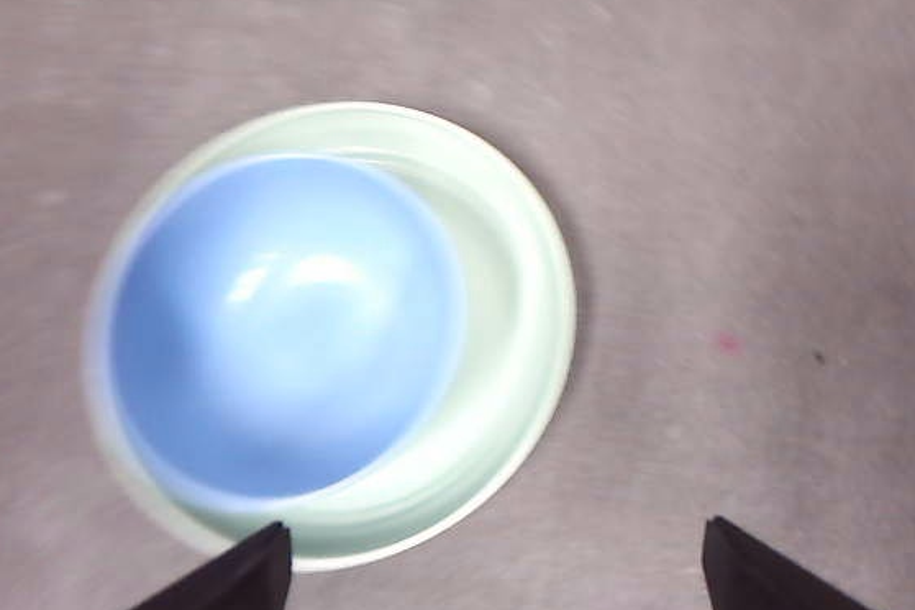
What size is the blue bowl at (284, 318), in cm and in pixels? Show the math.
Physical size ≈ 14.2 cm
Edges: (107, 341), (463, 312)
Size in the image = sqrt((463 - 107)^2 + (341 - 312)^2) = 357 px
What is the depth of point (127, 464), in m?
0.324
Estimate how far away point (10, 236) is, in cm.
35.7
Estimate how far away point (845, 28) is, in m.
0.359
